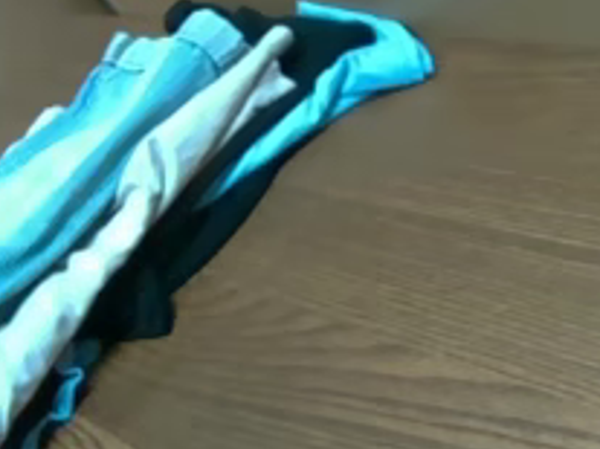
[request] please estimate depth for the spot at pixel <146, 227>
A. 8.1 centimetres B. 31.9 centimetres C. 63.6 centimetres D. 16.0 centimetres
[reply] C
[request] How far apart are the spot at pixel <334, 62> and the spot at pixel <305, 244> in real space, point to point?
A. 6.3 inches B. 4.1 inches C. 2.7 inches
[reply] A
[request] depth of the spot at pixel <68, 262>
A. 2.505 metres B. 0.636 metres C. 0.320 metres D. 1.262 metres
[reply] B
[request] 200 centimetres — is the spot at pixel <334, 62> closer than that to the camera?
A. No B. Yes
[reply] B
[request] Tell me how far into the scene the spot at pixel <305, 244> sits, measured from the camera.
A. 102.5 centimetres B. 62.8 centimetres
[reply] B
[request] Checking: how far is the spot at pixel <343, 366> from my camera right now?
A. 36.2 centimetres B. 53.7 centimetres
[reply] B
